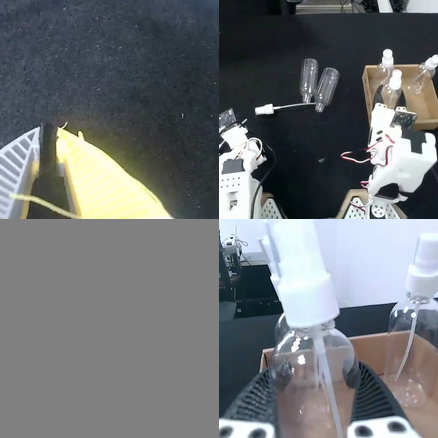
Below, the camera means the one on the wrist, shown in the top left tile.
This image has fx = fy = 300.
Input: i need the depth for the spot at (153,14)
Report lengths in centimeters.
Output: about 13.1 cm
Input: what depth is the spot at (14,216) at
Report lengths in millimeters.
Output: about 82 mm
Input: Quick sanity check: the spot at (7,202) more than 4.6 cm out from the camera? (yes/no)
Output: yes
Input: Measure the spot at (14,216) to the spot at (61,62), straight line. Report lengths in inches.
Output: about 2.5 in
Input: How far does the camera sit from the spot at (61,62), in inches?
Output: about 4.8 in
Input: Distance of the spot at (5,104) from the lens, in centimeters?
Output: about 11.7 cm
